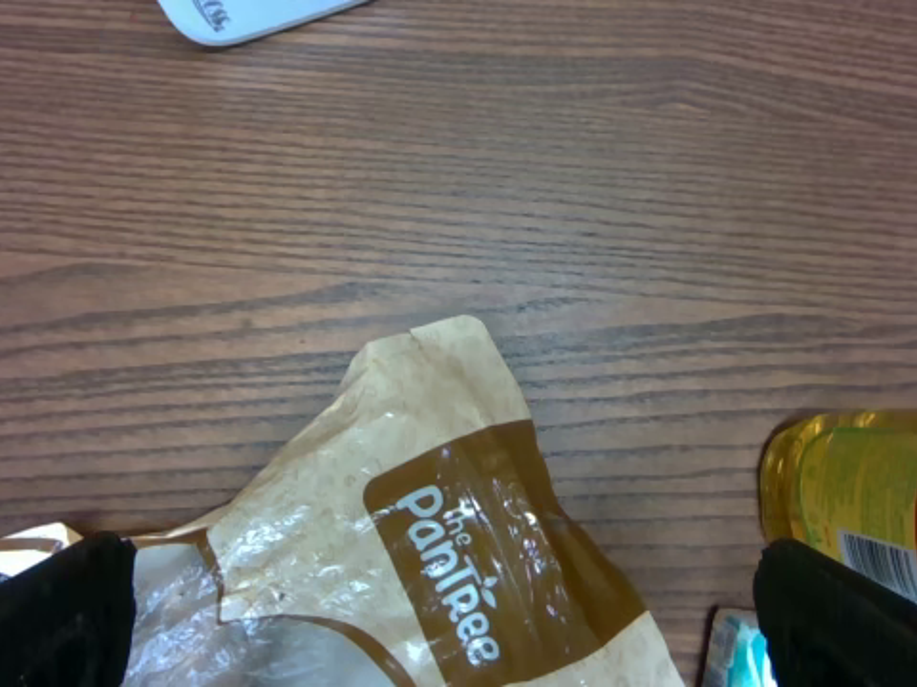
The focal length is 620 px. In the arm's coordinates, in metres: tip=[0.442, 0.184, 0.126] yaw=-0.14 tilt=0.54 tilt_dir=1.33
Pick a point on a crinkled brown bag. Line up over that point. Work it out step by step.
Crinkled brown bag: at (467, 516)
Spot straight below the gripper: (444, 491)
Offset right in the image ≈ 0.006 m
Offset up in the image ≈ -0.007 m
Image right, in the arm's axes = (cos(yaw), sin(yaw)) = (cos(-0.14), sin(-0.14)) = (0.990, -0.140)
Image up, in the arm's axes = (-sin(yaw), cos(yaw)) = (0.140, 0.990)
Move = offset right * image right + offset up * image up = 0.006 * (0.990, -0.140) + (-0.007) * (0.140, 0.990) = (0.005, -0.008) m
Target = tip + move = (0.442, 0.184) + (0.005, -0.008) = (0.447, 0.176) m
Length of the move = sqrt(0.005^2 + (-0.008)^2) = 0.009 m
Lined up before moving (within 0.02 m)? 0.009 < 0.02, so yes
